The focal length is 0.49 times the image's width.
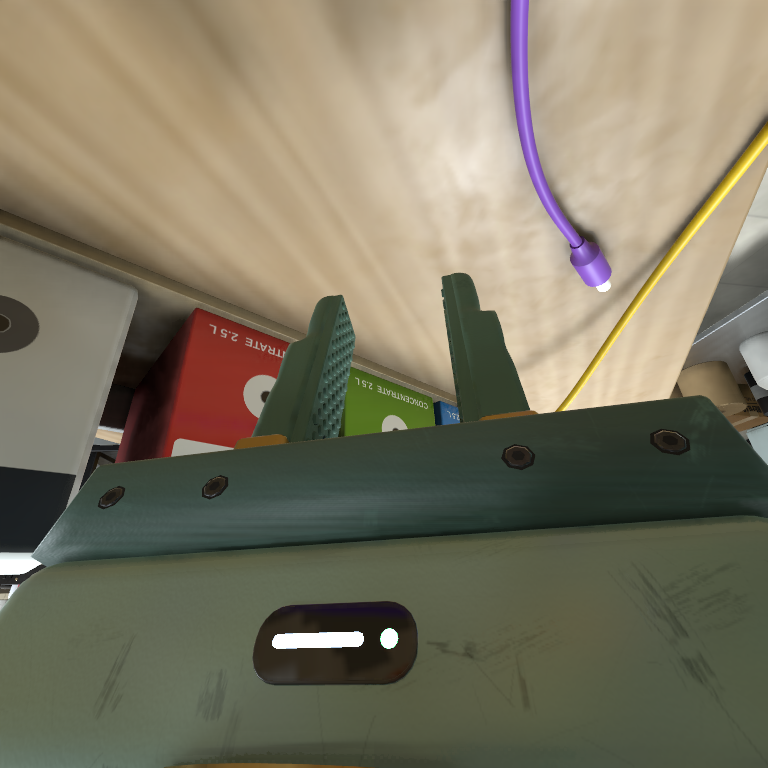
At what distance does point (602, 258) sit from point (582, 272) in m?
0.012

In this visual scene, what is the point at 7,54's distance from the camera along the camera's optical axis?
13.9cm

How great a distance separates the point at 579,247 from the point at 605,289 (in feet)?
0.159

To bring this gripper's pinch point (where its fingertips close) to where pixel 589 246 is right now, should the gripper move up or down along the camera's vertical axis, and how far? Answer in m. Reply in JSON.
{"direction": "up", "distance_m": 0.048}

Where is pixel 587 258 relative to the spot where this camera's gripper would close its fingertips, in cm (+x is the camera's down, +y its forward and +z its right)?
(-4.2, 7.1, 11.0)

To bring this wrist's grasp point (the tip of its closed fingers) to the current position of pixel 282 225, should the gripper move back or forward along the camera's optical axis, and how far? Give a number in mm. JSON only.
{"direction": "forward", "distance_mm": 60}

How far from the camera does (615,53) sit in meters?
0.146

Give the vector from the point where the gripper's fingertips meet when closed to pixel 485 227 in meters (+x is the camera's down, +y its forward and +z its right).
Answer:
(-0.057, 0.066, 0.051)

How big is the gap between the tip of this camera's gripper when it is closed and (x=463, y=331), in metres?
0.047

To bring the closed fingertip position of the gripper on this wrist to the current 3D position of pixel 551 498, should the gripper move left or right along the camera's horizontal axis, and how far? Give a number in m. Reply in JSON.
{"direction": "right", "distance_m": 0.018}

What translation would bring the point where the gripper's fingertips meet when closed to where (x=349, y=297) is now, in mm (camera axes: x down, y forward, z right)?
(-29, 115, -28)

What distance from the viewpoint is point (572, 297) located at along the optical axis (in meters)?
0.273

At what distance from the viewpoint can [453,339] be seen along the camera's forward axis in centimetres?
10.9

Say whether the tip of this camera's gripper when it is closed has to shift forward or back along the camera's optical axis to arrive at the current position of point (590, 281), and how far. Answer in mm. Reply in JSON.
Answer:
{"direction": "forward", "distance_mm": 86}

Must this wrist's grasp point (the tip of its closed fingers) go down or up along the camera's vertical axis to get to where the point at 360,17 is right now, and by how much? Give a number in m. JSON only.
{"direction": "up", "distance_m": 0.096}

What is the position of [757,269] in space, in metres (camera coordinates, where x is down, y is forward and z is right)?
(-0.446, 1.528, 1.456)

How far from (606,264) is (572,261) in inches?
0.81

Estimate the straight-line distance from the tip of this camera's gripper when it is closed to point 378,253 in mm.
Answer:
94

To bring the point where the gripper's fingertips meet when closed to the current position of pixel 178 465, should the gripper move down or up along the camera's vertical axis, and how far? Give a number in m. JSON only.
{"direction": "down", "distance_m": 0.044}

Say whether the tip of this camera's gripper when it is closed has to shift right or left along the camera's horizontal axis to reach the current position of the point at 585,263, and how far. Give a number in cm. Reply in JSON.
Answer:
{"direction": "right", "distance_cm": 11.0}
